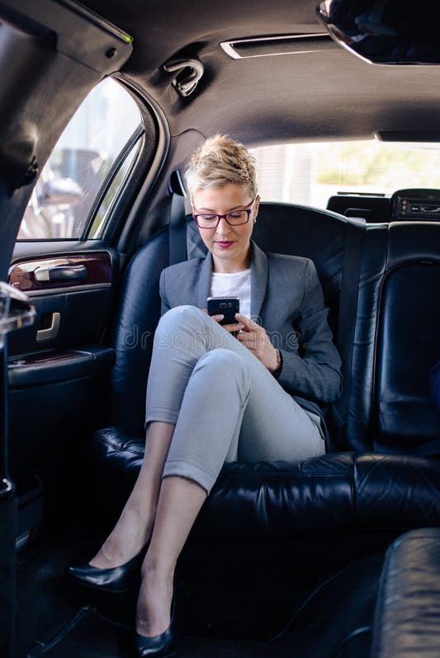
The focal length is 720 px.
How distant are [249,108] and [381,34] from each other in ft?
3.31

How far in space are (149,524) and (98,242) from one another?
1156 millimetres

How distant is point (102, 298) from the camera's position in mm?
2505

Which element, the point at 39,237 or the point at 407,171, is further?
the point at 407,171

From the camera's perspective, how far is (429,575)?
3.05 ft

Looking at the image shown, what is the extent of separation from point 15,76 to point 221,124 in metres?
1.38

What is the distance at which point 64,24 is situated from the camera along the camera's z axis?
1574mm

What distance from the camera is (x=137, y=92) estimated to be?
2.38 m

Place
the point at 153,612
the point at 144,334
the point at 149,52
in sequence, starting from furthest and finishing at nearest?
the point at 144,334
the point at 149,52
the point at 153,612

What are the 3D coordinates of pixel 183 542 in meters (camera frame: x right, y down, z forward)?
(-0.09, 0.52, 1.73)

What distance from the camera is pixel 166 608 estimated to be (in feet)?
5.44

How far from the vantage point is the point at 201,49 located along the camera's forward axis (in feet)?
7.30

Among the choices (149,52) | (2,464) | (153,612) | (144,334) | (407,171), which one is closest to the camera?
(2,464)

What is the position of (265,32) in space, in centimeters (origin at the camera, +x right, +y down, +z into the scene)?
(13, -86, 209)

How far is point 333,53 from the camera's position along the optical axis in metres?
2.31

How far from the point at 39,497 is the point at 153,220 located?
1128mm

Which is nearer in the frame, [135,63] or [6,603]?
[6,603]

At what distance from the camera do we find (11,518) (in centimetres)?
140

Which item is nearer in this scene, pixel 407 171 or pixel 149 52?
pixel 149 52

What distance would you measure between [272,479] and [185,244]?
103 centimetres

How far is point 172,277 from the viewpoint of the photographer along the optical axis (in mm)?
2435

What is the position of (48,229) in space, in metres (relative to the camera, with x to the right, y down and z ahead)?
(-0.56, -0.33, 2.35)

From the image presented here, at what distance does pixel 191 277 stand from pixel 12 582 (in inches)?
48.1
